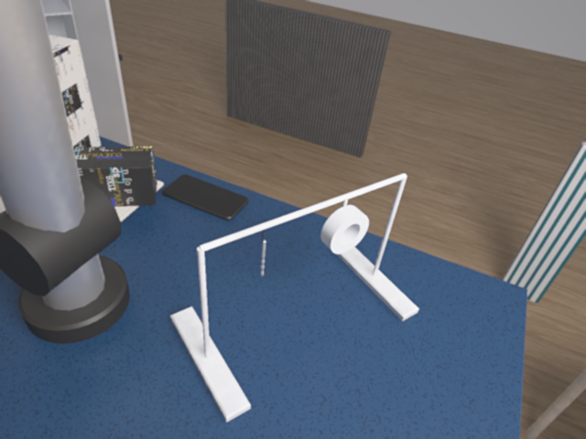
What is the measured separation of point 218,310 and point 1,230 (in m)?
0.275

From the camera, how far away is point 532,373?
4.894 feet

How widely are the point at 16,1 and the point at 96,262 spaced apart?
0.307 m

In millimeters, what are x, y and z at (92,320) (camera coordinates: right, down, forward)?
(-243, 123, 536)

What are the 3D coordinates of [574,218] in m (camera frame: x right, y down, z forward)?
(0.948, -0.005, 1.484)

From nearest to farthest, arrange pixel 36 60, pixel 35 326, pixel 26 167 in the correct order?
pixel 36 60, pixel 26 167, pixel 35 326

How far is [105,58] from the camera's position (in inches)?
72.58

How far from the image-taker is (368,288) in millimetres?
659

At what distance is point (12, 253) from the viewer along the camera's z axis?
461mm

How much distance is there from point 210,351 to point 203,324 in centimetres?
6.8

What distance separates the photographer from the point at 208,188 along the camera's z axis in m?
0.797

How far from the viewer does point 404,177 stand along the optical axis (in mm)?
544

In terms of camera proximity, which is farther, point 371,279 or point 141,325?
point 371,279

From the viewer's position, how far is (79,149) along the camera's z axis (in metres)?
0.730

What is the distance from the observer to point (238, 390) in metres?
0.506

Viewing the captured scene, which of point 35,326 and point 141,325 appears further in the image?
point 141,325

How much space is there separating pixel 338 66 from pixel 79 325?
196.1 centimetres

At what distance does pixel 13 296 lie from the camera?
0.591 meters

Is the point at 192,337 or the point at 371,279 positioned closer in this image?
the point at 192,337

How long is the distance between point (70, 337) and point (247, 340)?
0.215m

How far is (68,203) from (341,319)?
372 millimetres

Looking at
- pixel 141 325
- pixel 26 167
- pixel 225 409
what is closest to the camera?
pixel 26 167

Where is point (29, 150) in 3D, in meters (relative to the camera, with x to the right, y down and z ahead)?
(-0.236, -0.062, 0.395)
